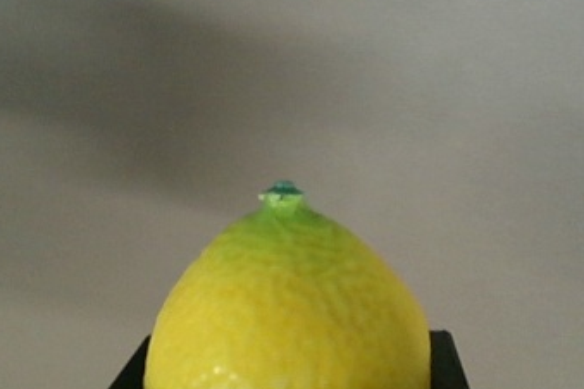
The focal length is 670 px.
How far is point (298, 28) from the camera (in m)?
0.28
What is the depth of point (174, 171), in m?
0.31
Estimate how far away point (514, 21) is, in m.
0.28
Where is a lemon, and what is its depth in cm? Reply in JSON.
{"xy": [286, 386], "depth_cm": 10.5}
